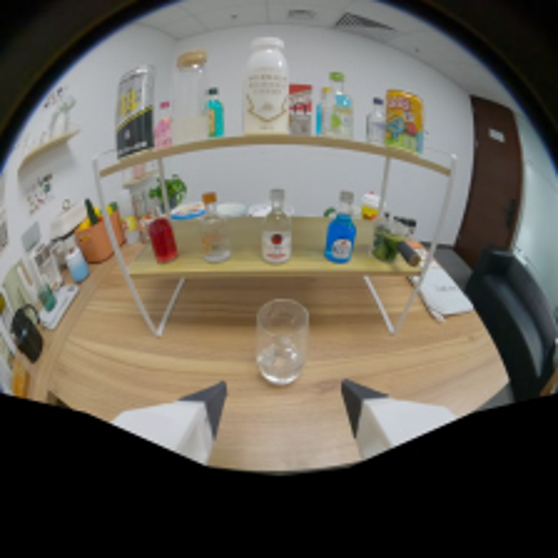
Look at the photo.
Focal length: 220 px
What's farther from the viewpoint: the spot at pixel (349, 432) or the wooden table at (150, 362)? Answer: the wooden table at (150, 362)
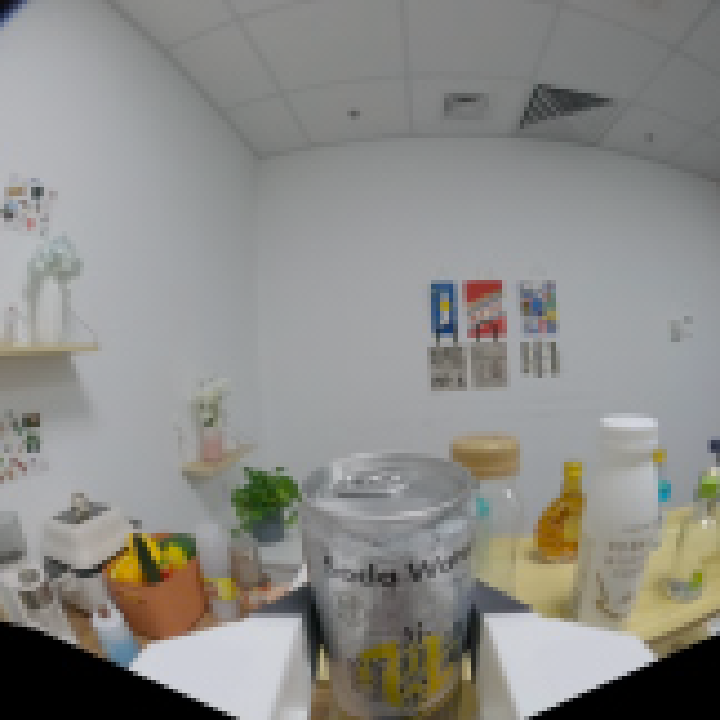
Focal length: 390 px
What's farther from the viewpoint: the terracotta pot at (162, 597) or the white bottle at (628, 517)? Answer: the terracotta pot
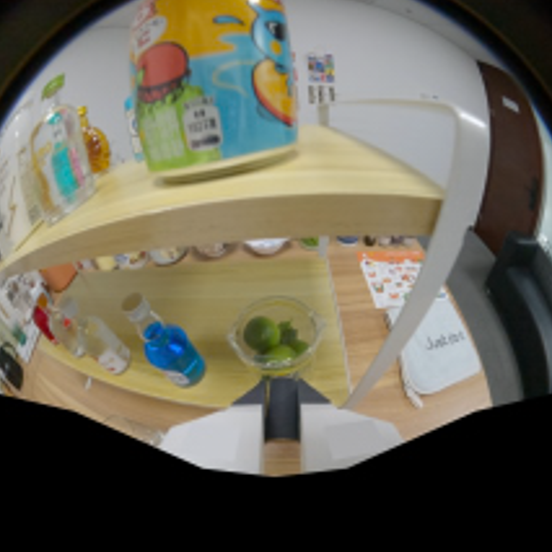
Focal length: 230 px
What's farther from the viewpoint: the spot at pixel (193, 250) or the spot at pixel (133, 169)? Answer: the spot at pixel (193, 250)
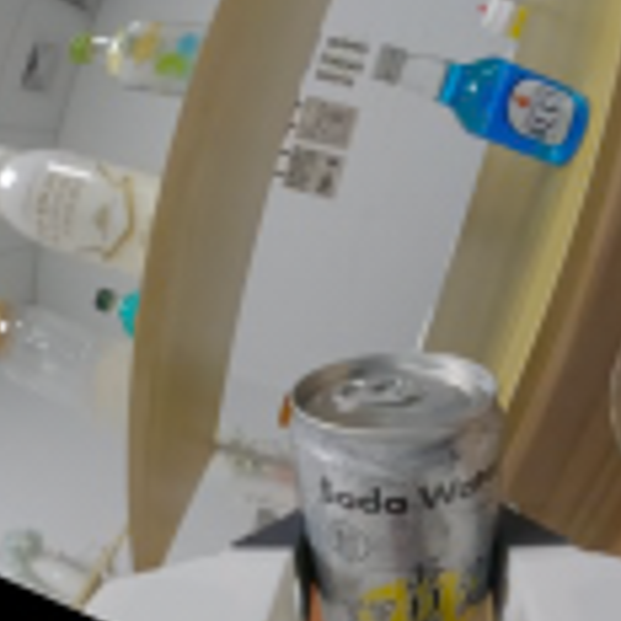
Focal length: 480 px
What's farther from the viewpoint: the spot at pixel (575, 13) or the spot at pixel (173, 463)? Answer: the spot at pixel (173, 463)
